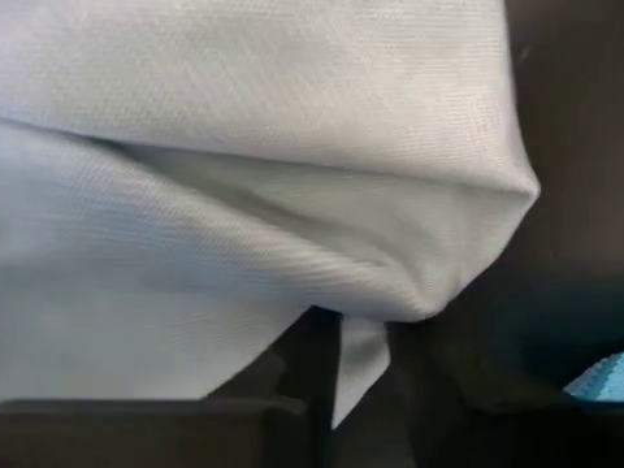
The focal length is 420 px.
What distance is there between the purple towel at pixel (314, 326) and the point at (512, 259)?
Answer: no purple towel visible
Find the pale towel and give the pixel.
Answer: (363, 358)
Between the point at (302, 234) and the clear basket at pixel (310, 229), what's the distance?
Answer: not in frame
